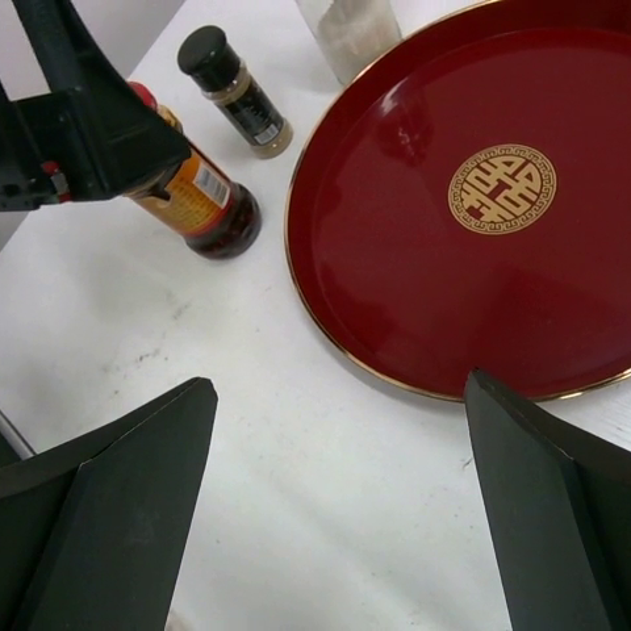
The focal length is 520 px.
For the fingertips to be even with the round red tray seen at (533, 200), the arm must advance 7.5in.
Along the tool axis, the slim amber bottle seen at (193, 197) sits beyond the tool tip by 8.4in.
The lateral move that lines the hand up with the round red tray is 4.7in right.
Compared with the fingertips, the slim amber bottle seen at (193, 197) sits off to the side by 4.1in left.
